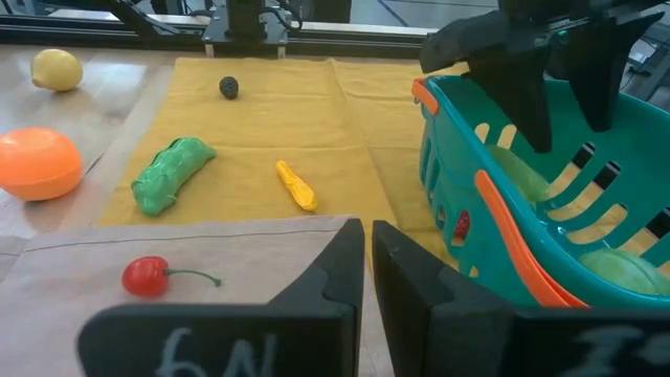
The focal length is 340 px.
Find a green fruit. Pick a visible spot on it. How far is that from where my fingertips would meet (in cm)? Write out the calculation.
Where the fingertips would meet: at (366, 244), depth ≈ 10.9 cm
Green fruit: at (180, 160), depth ≈ 27.6 cm
Forward = object depth - fingertip depth = 27.6 - 10.9 = 16.7 cm
Right of the fingertips ≈ -13.5 cm
Down from the fingertips ≈ -3.9 cm
Distance = √(forward² + right² + down²) = √(16.7² + (-13.5)² + (-3.9)²) = 21.8 cm
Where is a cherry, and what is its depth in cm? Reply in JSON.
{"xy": [144, 282], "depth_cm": 19.9}
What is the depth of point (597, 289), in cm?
12.9
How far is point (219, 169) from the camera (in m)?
0.30
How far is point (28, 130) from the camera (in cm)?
25.1
